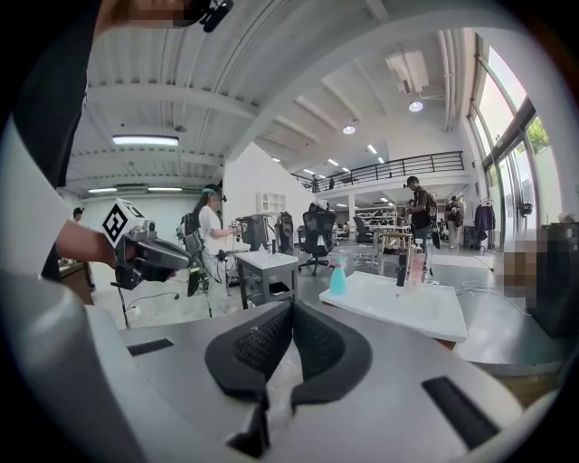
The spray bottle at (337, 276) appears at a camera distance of 2.1 ft.
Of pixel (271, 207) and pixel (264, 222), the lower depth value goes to pixel (264, 222).
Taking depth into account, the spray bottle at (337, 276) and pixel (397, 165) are 23.6 ft apart.
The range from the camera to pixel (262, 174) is 14.4 ft.
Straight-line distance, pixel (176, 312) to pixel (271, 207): 12.7 ft.
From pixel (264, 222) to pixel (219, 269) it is 5.9 ft.
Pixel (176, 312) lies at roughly 4.8 ft from the camera.
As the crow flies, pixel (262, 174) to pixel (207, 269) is 12.5 ft.
